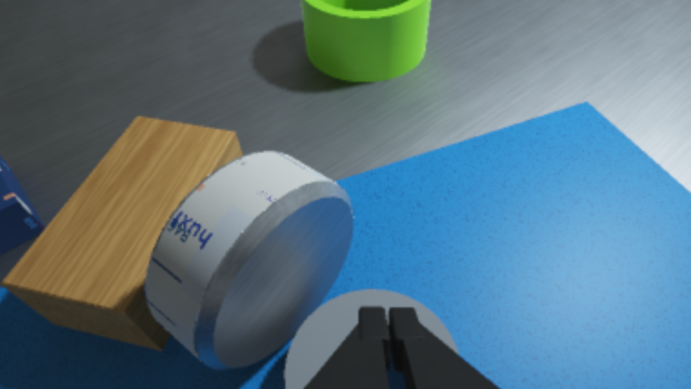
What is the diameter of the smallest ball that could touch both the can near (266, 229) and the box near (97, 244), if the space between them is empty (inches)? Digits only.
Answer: 0.5
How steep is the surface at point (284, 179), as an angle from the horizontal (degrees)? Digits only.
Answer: 23
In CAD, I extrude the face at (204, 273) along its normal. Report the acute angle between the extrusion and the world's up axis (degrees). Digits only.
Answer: 38
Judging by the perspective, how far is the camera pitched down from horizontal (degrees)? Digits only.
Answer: 49
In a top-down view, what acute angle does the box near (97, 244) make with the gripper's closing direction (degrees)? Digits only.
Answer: 76
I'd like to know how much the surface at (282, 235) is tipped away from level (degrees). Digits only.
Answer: 89
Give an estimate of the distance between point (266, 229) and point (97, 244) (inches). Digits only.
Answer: 3.8
